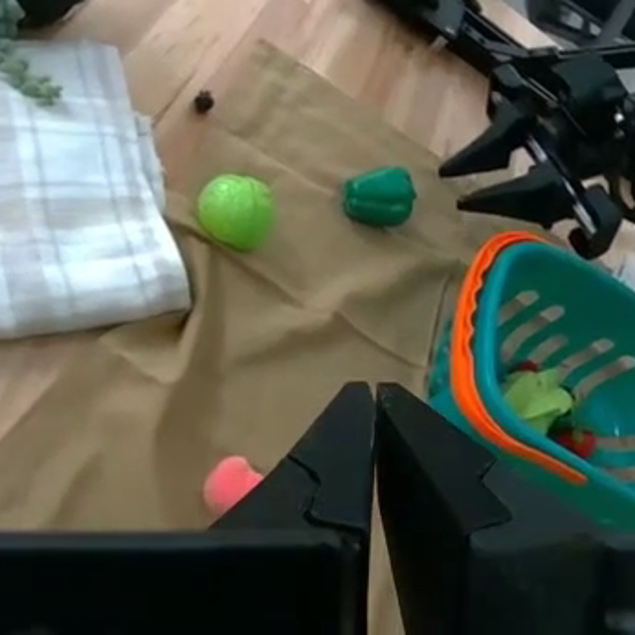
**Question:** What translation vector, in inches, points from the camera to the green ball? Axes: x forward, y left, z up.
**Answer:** (14.9, 2.3, 2.6)

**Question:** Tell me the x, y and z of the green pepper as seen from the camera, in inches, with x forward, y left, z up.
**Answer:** (17.9, -1.6, 3.6)

